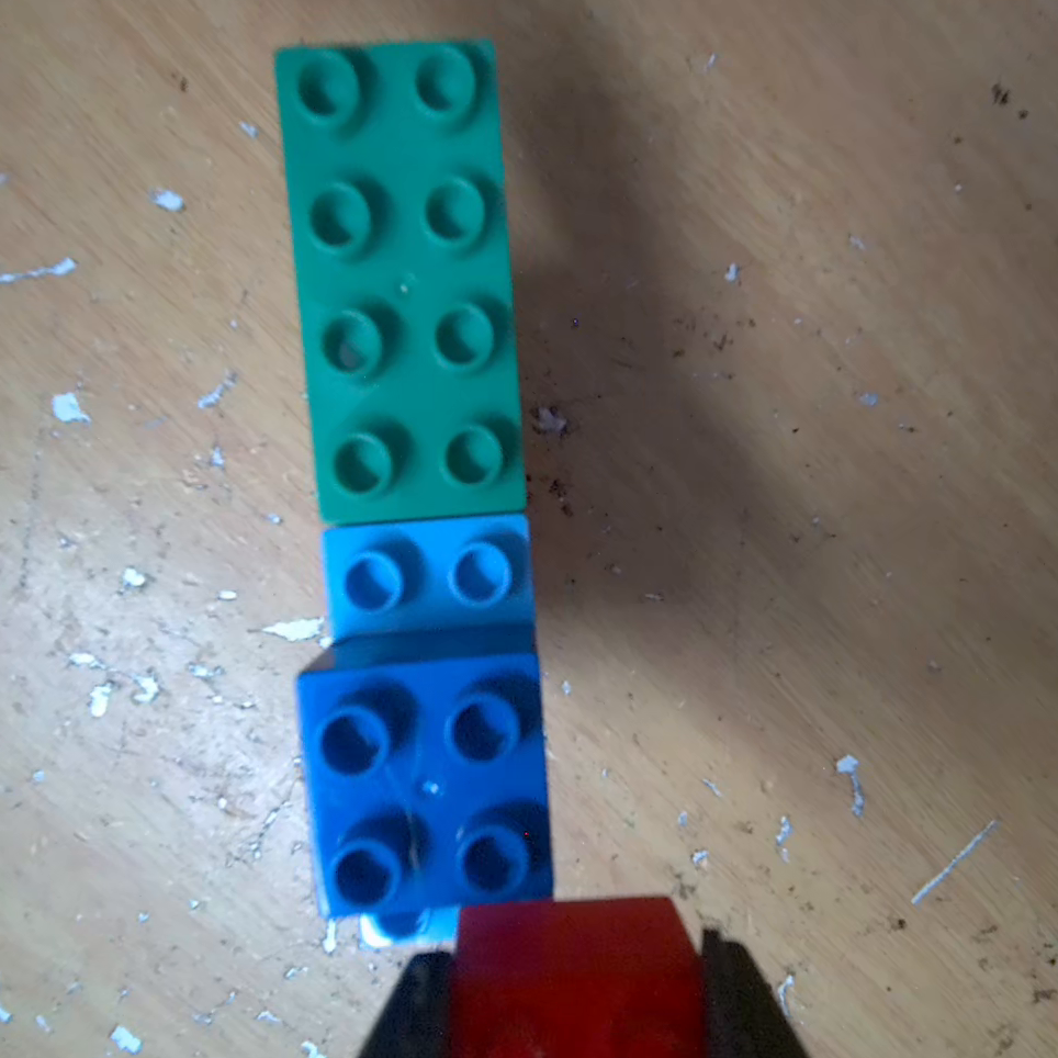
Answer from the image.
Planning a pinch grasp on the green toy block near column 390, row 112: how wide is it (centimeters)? It's about 3.1 centimeters across.
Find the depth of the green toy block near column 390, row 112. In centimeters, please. That's 10.6 centimeters.
